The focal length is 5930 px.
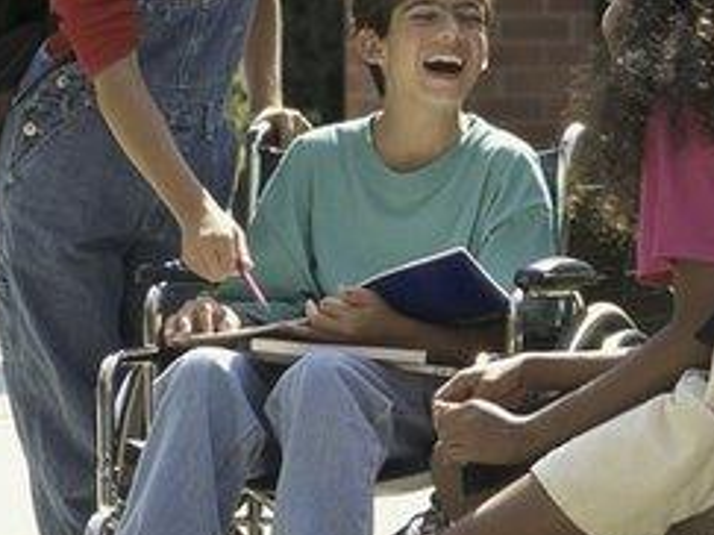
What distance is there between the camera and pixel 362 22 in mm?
9729

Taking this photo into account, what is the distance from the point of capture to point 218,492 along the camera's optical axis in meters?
9.10

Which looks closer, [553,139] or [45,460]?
[45,460]

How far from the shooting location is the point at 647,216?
844 cm

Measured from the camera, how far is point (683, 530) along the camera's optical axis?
28.5ft

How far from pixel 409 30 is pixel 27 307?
0.98 m

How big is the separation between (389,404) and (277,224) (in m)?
0.82

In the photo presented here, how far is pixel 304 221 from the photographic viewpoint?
32.6 ft

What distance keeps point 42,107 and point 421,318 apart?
1055 millimetres

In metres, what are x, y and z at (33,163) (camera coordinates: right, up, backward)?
(-0.55, 0.18, -10.19)

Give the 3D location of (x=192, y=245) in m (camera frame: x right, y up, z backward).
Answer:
(-0.26, 0.04, -9.43)

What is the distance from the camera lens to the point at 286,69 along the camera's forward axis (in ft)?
111

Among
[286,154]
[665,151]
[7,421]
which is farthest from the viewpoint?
[7,421]

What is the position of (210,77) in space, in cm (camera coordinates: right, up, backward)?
(-25, 33, -1022)

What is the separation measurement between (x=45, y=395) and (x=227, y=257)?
1031 millimetres

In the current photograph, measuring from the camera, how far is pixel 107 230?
1025 centimetres

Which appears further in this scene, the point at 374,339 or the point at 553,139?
the point at 553,139

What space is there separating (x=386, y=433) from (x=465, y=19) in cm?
81

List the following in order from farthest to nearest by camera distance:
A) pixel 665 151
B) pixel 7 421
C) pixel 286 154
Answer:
pixel 7 421
pixel 286 154
pixel 665 151

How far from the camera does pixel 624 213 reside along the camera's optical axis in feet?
28.6

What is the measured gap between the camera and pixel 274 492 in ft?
30.8

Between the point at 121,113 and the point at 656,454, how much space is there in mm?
1550

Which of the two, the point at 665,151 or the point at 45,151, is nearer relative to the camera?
the point at 665,151
